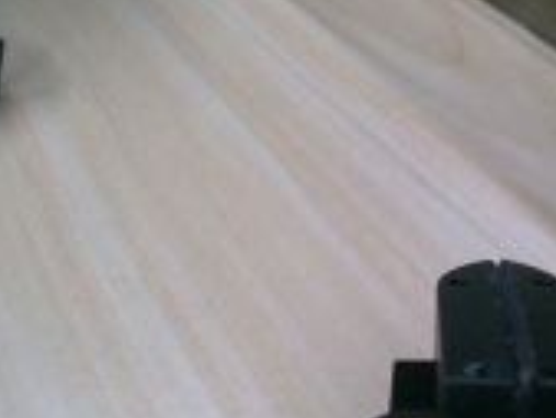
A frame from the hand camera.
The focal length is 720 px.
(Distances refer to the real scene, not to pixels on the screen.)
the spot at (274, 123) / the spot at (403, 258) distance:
2 inches
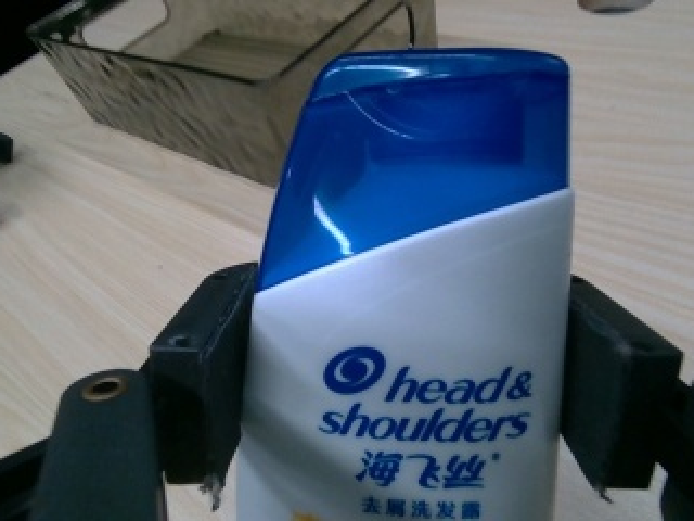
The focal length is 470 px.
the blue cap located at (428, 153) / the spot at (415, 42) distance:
10 inches
